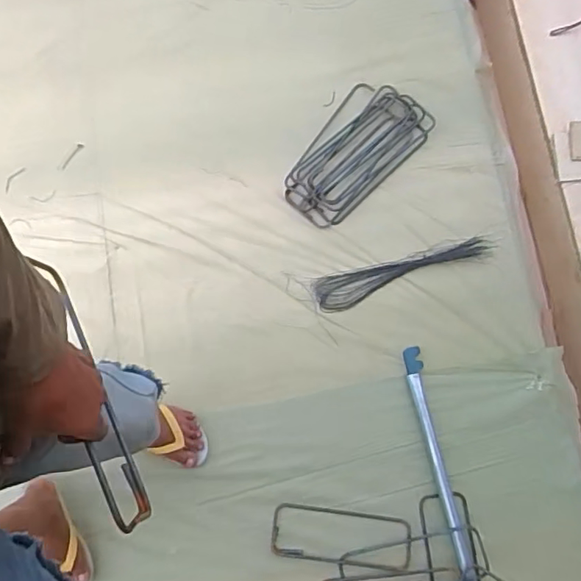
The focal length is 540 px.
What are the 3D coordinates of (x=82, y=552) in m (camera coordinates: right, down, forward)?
(-0.442, 0.556, 1.155)

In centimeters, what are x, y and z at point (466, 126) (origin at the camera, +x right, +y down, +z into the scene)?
(46.7, -43.4, 144.4)

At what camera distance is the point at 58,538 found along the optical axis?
1.125 metres

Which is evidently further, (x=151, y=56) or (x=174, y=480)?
(x=151, y=56)

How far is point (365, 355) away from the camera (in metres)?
1.301

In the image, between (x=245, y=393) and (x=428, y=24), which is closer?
(x=245, y=393)

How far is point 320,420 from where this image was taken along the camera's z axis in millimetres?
1243

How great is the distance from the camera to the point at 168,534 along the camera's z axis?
47.32 inches

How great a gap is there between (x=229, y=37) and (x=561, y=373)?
1238mm

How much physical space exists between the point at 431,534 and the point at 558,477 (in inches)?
12.92

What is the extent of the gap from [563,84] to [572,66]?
0.221 ft

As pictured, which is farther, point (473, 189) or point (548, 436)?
point (473, 189)

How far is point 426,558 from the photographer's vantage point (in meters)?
1.178

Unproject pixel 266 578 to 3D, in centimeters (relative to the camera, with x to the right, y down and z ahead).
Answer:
(-5.2, 63.0, 119.3)

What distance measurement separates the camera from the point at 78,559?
1136 millimetres

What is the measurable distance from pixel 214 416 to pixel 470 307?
2.177 feet

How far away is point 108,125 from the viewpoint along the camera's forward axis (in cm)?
145.8

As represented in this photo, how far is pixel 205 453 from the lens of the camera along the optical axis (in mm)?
1234

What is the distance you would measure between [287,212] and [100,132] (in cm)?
55.7

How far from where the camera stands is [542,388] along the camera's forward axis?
4.220 ft

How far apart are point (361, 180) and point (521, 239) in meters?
0.430
